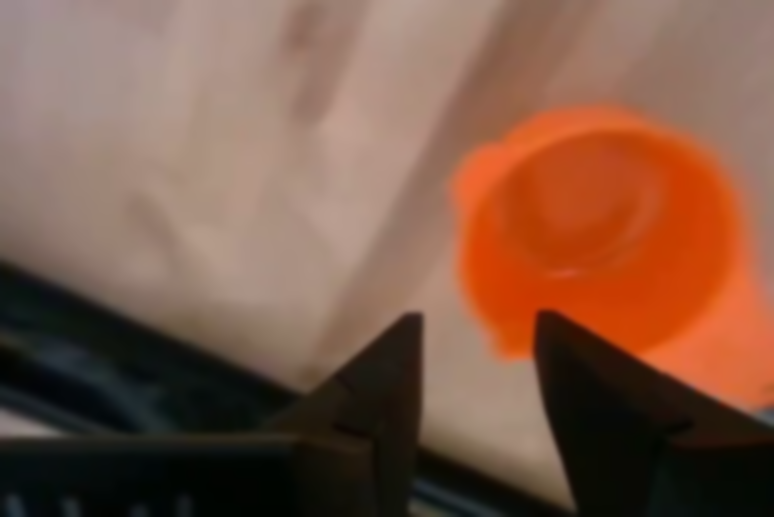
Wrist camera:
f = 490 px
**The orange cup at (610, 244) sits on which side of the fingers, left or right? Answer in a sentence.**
With the gripper as reference, the orange cup at (610, 244) sits to the right.

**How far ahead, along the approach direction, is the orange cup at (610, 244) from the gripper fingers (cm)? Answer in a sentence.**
To be level with the orange cup at (610, 244), the gripper must still advance 7.5 cm.

